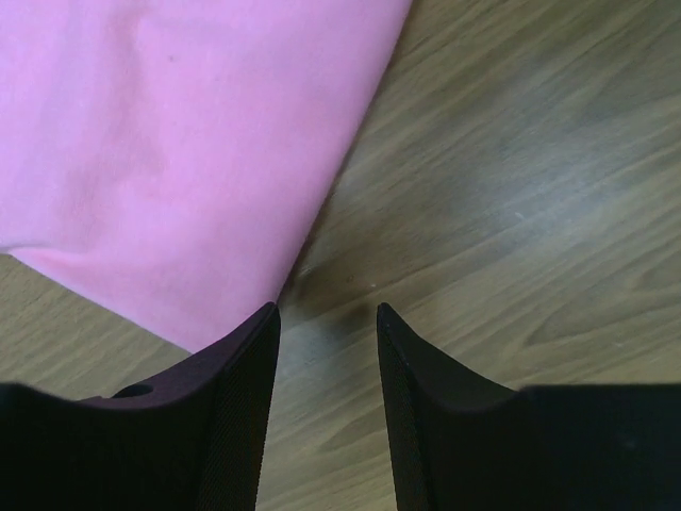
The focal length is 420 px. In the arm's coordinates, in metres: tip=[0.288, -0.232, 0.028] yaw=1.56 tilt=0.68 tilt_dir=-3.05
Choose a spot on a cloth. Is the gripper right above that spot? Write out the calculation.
Cloth: at (178, 132)
Spot straight below the gripper: (331, 294)
Error right in the picture ~ -0.056 m
Error up in the picture ~ 0.062 m
Picture right, in the arm's axes = (cos(yaw), sin(yaw)) = (cos(1.56), sin(1.56)) = (0.011, 1.000)
Picture up, in the arm's axes = (-sin(yaw), cos(yaw)) = (-1.000, 0.011)
Move = error right * picture right + error up * picture up = -0.056 * (0.011, 1.000) + 0.062 * (-1.000, 0.011) = (-0.063, -0.055) m
Goal = tip + move = (0.288, -0.232) + (-0.063, -0.055) = (0.225, -0.287) m
Distance to move = sqrt((-0.063)**2 + (-0.055)**2) = 0.084 m
Lined up (within 0.02 m)? 0.084 >= 0.02, so no
